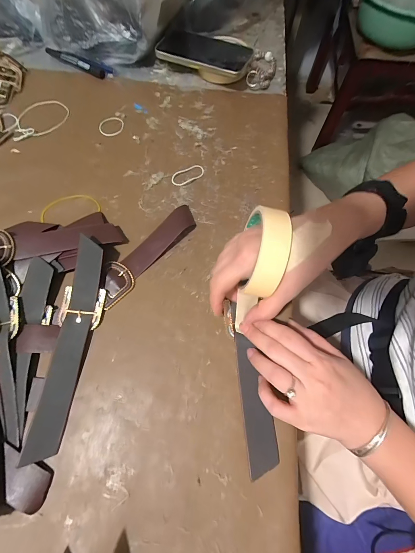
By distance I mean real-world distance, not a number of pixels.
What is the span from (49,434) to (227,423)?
17.5 centimetres

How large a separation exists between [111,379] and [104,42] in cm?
52.4

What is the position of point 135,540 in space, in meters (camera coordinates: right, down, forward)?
(-0.063, 0.232, 0.225)

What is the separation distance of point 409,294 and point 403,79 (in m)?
1.026

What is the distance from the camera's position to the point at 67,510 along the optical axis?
0.234 metres

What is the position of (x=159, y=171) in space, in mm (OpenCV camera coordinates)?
(-71, -155, 379)

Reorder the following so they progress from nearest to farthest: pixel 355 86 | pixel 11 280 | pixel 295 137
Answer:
1. pixel 11 280
2. pixel 355 86
3. pixel 295 137

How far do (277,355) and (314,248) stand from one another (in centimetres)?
10.5

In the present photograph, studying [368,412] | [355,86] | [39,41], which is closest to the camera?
[368,412]

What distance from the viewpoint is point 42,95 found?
17.05 inches

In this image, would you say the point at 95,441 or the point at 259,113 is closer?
the point at 95,441

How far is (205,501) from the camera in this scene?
0.236 metres

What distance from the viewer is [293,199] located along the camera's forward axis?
1345 mm

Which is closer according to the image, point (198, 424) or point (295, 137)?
point (198, 424)

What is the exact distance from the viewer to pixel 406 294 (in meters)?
0.335

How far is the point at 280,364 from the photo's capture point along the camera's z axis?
243 mm

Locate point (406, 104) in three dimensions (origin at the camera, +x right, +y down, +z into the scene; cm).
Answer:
(76.6, -66.2, 99.0)

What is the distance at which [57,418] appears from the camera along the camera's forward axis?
0.854 feet

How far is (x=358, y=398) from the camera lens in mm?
240

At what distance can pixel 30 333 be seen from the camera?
283 mm

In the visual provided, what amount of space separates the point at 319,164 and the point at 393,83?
0.340 meters

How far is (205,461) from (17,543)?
173mm

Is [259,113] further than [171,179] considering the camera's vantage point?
Yes
